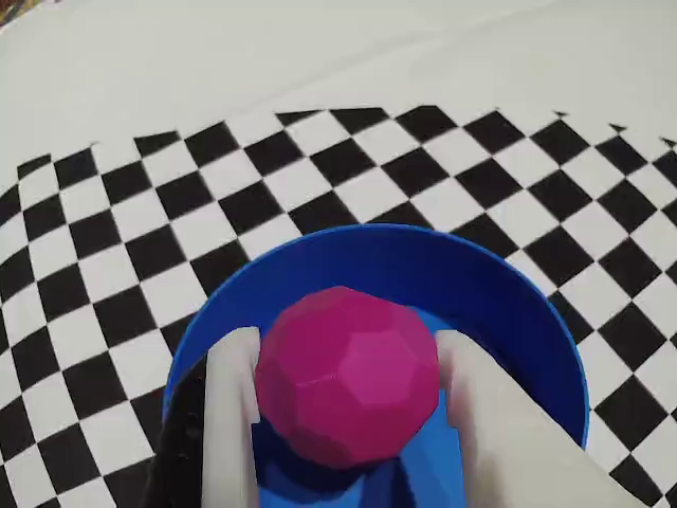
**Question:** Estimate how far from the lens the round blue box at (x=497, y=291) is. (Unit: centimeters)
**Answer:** approximately 15.4 centimeters

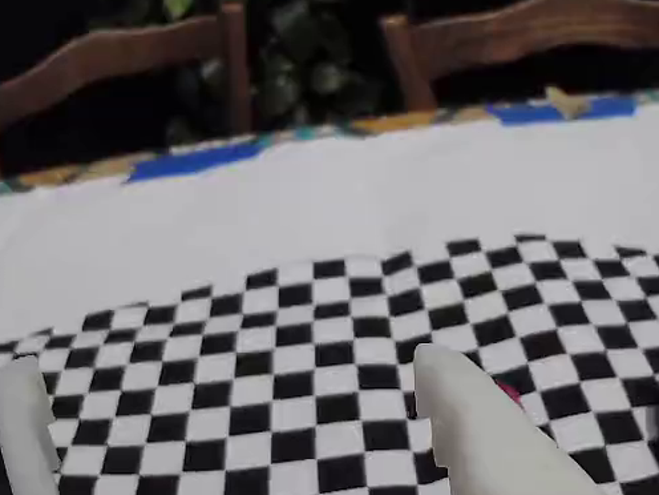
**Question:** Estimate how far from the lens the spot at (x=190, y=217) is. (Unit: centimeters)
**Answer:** approximately 51.9 centimeters

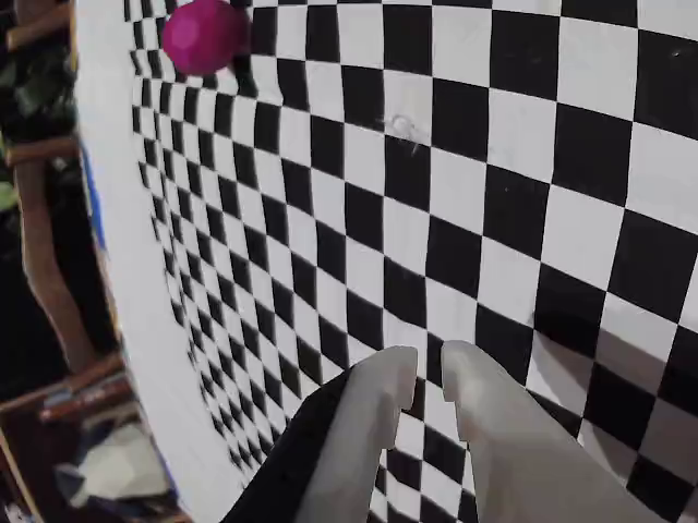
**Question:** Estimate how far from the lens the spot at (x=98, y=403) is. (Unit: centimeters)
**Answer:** approximately 129.2 centimeters

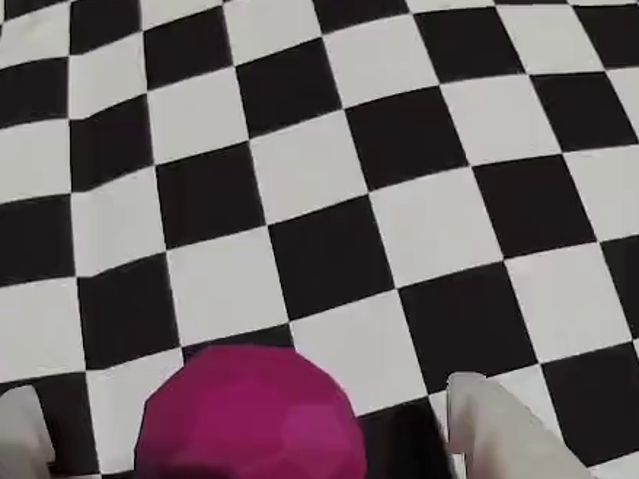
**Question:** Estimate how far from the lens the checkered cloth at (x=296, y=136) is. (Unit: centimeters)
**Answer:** approximately 15.9 centimeters

